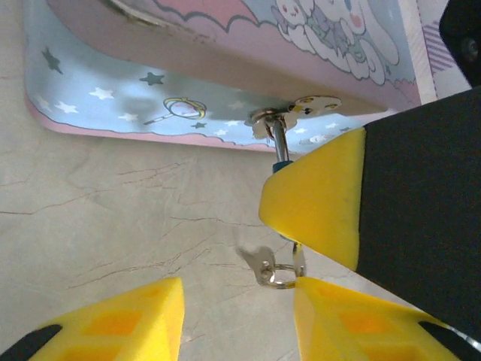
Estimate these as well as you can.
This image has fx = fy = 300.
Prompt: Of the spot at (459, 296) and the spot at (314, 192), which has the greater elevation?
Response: the spot at (459, 296)

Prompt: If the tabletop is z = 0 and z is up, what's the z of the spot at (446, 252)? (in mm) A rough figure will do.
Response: about 113 mm

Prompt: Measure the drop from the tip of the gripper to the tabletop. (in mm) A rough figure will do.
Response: about 57 mm

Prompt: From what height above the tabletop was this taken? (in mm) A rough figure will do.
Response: about 131 mm

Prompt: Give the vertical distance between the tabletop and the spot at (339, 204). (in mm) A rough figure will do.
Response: about 94 mm

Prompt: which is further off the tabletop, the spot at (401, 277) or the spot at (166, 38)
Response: the spot at (401, 277)

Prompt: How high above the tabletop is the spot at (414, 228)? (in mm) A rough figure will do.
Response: about 108 mm

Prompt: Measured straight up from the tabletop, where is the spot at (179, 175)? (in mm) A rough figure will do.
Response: about 0 mm

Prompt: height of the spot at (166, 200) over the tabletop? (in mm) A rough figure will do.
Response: about 0 mm

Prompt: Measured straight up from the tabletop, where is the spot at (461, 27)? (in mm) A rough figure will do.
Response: about 109 mm

